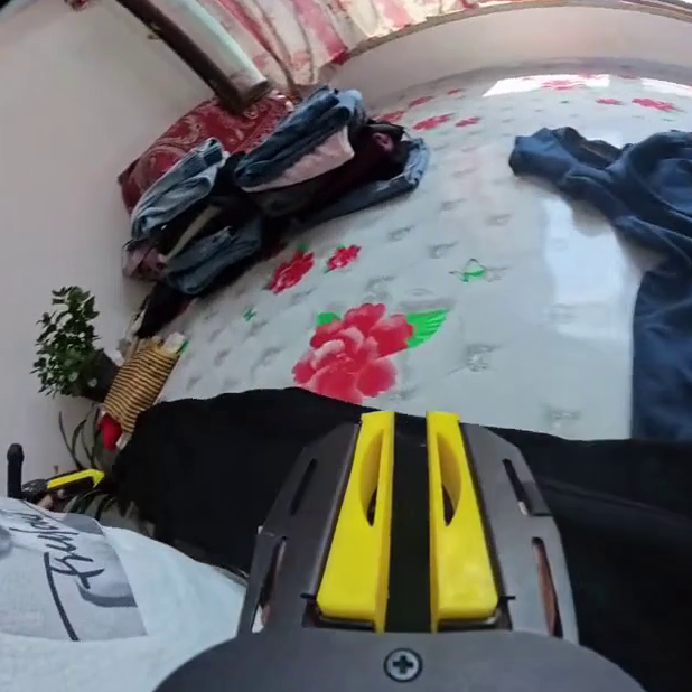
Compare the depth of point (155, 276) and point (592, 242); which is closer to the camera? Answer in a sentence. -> Between point (155, 276) and point (592, 242), the one that comes first in depth is point (592, 242).
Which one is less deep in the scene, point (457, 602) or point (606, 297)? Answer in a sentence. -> For point (457, 602) versus point (606, 297), closer to the camera is point (457, 602).
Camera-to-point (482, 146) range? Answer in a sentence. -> Point (482, 146) sits 65.6 cm from the camera.
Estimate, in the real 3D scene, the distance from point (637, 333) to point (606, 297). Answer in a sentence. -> In the real scene, point (637, 333) and point (606, 297) are separated by 6.8 cm, point to point.
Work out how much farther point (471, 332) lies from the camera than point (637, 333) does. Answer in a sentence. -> Along the optical axis, point (471, 332) is offset behind point (637, 333) by 12.5 cm.
